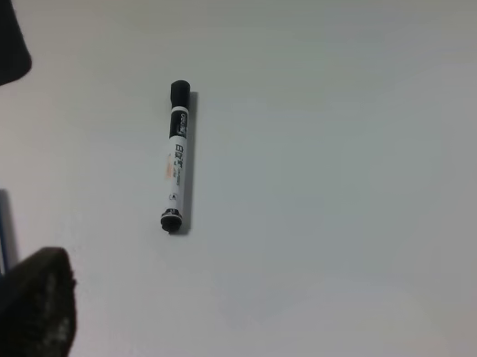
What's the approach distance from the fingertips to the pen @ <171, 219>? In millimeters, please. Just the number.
247
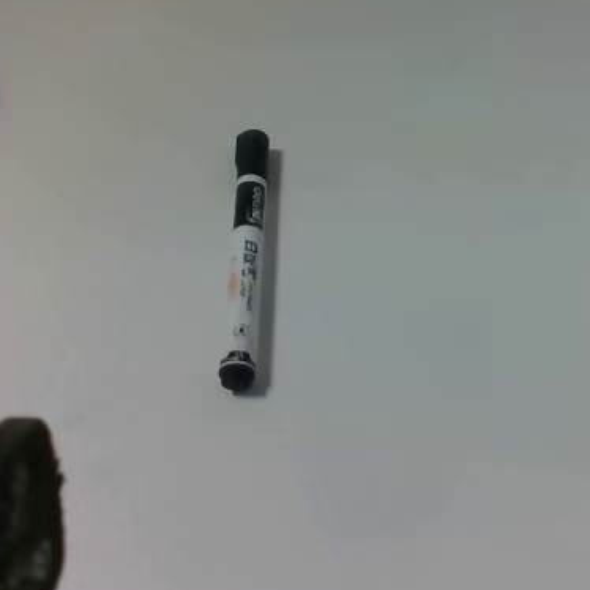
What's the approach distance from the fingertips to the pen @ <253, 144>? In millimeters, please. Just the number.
358
